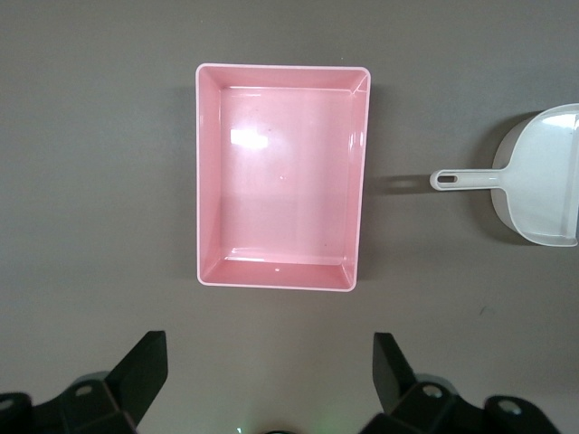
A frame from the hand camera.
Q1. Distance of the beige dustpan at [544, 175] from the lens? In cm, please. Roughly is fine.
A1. 59 cm

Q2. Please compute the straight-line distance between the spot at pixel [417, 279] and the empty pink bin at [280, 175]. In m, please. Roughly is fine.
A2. 0.31 m

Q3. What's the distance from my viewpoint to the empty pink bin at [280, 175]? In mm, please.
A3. 605 mm

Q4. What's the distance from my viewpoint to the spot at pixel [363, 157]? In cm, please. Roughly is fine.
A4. 51 cm

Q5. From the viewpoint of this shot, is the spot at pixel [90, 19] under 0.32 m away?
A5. no

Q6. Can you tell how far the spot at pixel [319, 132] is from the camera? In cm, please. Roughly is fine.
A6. 59 cm

